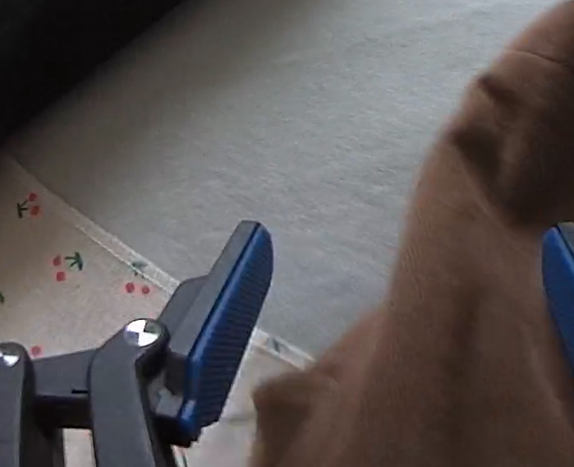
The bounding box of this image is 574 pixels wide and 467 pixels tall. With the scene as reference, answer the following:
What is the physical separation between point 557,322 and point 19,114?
195 millimetres

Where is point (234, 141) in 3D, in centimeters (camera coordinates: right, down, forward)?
(-2.0, -3.3, 18.4)

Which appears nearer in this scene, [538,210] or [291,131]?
[538,210]

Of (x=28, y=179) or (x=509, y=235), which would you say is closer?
(x=509, y=235)

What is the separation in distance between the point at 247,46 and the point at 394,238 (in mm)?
105

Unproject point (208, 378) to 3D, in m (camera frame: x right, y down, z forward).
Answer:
(-0.014, 0.025, 0.083)

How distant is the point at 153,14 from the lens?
0.205m

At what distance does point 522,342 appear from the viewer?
93mm

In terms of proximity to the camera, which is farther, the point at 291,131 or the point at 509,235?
the point at 291,131

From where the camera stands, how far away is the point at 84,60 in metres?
0.191

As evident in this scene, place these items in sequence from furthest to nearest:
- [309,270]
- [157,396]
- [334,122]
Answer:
[334,122] → [309,270] → [157,396]

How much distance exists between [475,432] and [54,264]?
0.146 metres

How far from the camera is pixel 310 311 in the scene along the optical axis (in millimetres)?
154

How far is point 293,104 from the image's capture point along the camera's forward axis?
7.42 inches

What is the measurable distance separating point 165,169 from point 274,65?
0.062 m

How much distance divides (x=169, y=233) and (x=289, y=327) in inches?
2.04

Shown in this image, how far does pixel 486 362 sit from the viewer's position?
0.092 m

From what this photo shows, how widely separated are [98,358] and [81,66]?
15.3 cm

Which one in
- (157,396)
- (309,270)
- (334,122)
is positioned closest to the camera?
(157,396)

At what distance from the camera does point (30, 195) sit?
0.602ft

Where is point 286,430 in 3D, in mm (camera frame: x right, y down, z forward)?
(-2, 43, 106)

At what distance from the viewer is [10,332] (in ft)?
0.526

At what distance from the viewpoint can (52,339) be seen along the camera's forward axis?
158 mm
